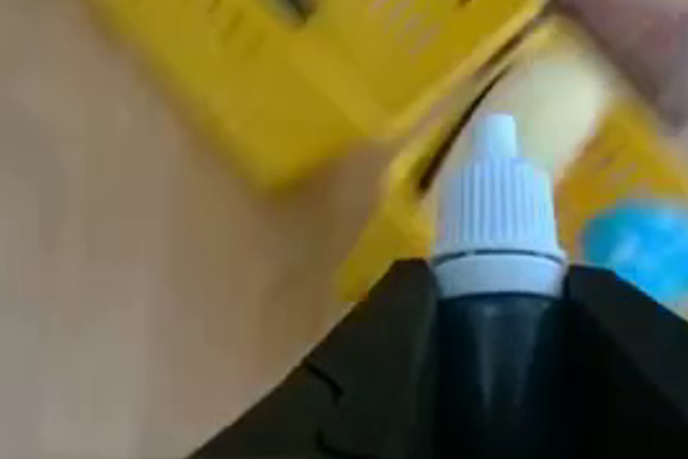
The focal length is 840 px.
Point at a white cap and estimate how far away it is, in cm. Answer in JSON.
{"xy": [498, 253], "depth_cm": 9.6}
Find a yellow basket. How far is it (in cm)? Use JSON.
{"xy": [297, 91], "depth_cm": 20.1}
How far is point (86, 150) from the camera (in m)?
0.21
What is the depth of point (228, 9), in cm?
20.1
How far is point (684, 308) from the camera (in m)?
0.23
